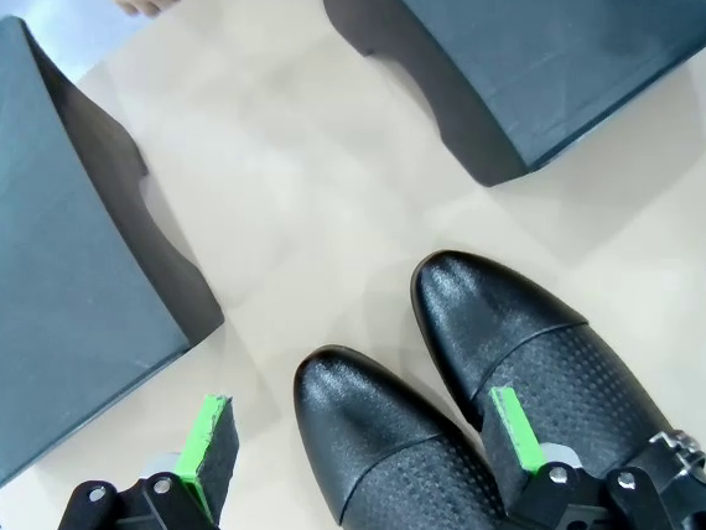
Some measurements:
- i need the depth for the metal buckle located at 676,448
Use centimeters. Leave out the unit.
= 15.1
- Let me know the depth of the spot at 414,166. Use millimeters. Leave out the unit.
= 269
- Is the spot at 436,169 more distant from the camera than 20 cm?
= Yes
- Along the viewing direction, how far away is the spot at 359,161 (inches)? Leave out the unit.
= 10.8
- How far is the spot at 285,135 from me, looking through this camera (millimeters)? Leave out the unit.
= 282
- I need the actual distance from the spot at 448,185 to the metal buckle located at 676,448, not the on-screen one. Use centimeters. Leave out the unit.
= 19.3
